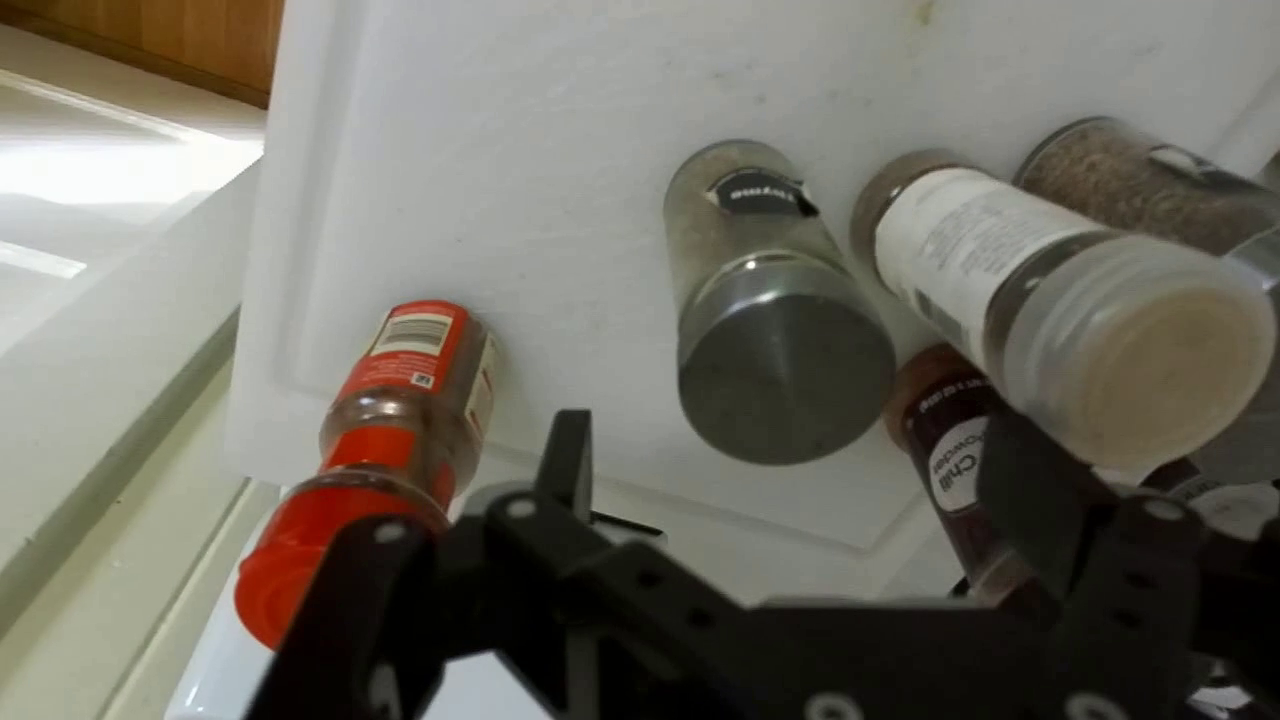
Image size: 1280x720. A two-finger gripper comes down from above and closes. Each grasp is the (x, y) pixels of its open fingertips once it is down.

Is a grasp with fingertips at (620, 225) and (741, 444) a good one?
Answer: Yes

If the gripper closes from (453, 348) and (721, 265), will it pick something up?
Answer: No

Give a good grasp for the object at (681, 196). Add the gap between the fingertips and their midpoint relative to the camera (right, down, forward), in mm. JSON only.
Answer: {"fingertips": [[631, 355], [905, 267]], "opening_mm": 67, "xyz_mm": [28, -12, 173]}

